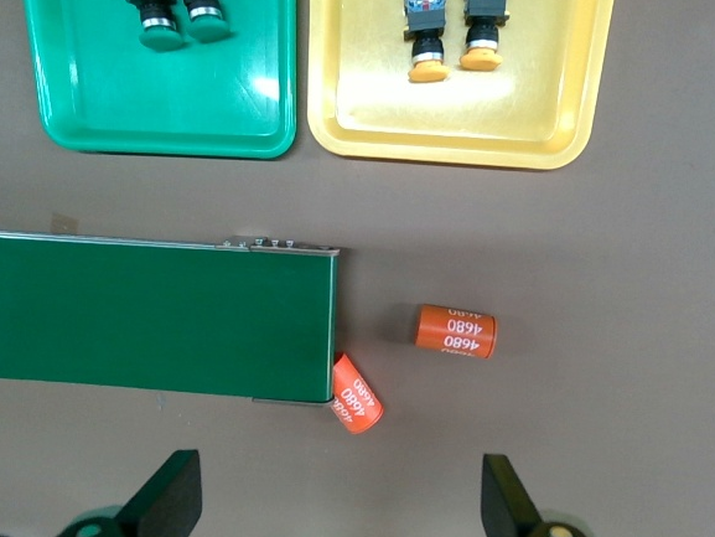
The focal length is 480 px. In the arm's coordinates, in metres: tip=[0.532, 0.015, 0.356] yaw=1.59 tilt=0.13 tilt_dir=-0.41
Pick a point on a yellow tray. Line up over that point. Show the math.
Yellow tray: at (524, 114)
Going straight down, the gripper lands at: (382, 267)
Error right in the image ≈ 0.141 m
Error up in the image ≈ 0.152 m
Image right, in the arm's axes = (cos(yaw), sin(yaw)) = (cos(1.59), sin(1.59)) = (-0.019, 1.000)
Image up, in the arm's axes = (-sin(yaw), cos(yaw)) = (-1.000, -0.019)
Move = error right · image right + error up · image up = 0.141 · (-0.019, 1.000) + 0.152 · (-1.000, -0.019) = (-0.155, 0.138) m
New position = tip + move = (0.532, 0.015) + (-0.155, 0.138) = (0.377, 0.153) m
Length of the move = √((-0.155)² + 0.138²) = 0.208 m
Lined up before the move (within 0.02 m)? 0.208 ≥ 0.02, so no
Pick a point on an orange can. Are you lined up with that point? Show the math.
Orange can: at (446, 329)
Going straight down, the gripper lands at: (382, 267)
Error right in the image ≈ 0.068 m
Error up in the image ≈ -0.059 m
Image right, in the arm's axes = (cos(yaw), sin(yaw)) = (cos(1.59), sin(1.59)) = (-0.019, 1.000)
Image up, in the arm's axes = (-sin(yaw), cos(yaw)) = (-1.000, -0.019)
Move = error right · image right + error up · image up = 0.068 · (-0.019, 1.000) + (-0.059) · (-1.000, -0.019) = (0.058, 0.069) m
New position = tip + move = (0.532, 0.015) + (0.058, 0.069) = (0.590, 0.084) m
Length of the move = √(0.058² + 0.069²) = 0.090 m
Lined up (within 0.02 m)? 0.090 ≥ 0.02, so no
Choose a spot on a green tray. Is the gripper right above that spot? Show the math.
Green tray: at (213, 99)
Going straight down, the gripper lands at: (382, 267)
Error right in the image ≈ -0.166 m
Error up in the image ≈ 0.172 m
Image right, in the arm's axes = (cos(yaw), sin(yaw)) = (cos(1.59), sin(1.59)) = (-0.019, 1.000)
Image up, in the arm's axes = (-sin(yaw), cos(yaw)) = (-1.000, -0.019)
Move = error right · image right + error up · image up = -0.166 · (-0.019, 1.000) + 0.172 · (-1.000, -0.019) = (-0.169, -0.169) m
New position = tip + move = (0.532, 0.015) + (-0.169, -0.169) = (0.363, -0.154) m
Length of the move = √((-0.169)² + (-0.169)²) = 0.239 m
Lined up (within 0.02 m)? 0.239 ≥ 0.02, so no
